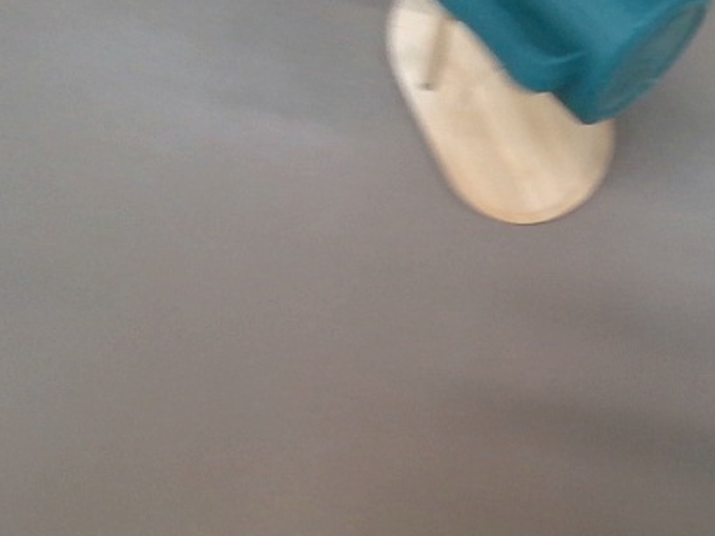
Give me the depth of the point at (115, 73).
589 millimeters

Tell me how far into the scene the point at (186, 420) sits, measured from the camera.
619 millimeters

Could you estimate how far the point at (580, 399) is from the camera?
576 millimeters

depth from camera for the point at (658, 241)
554 millimeters

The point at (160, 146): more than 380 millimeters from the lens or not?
Yes

